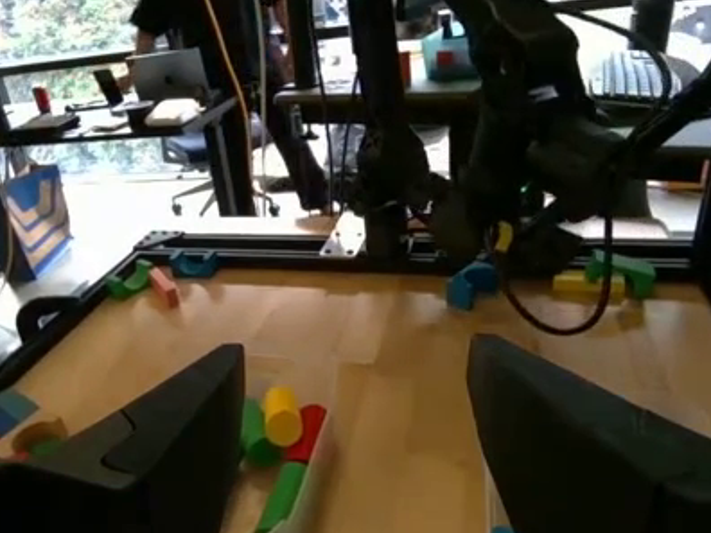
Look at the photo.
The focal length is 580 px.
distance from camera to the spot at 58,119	2211 mm
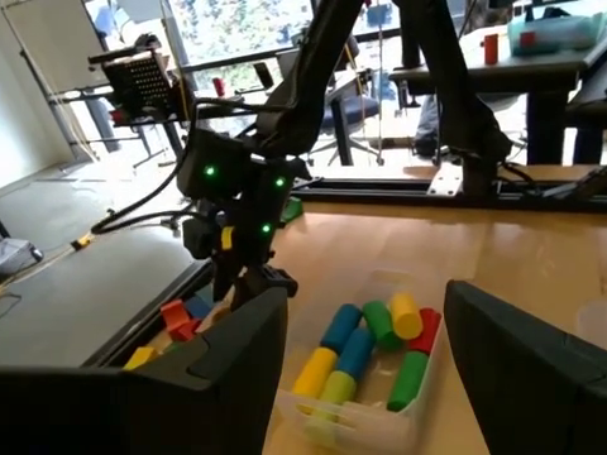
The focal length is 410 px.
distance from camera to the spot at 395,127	3495 mm
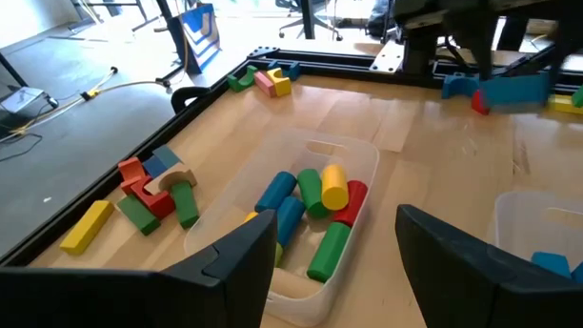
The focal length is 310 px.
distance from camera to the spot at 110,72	3258 mm
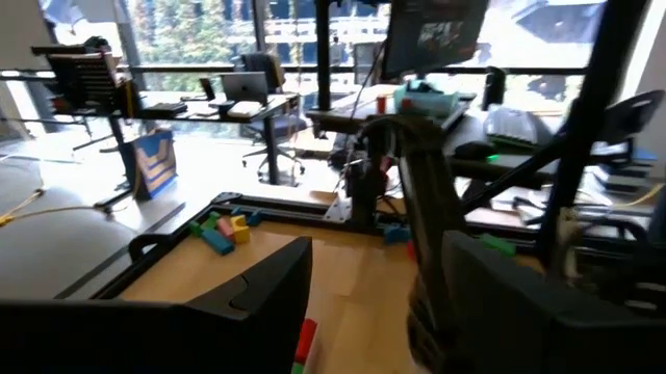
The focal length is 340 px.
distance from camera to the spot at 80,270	2027 mm
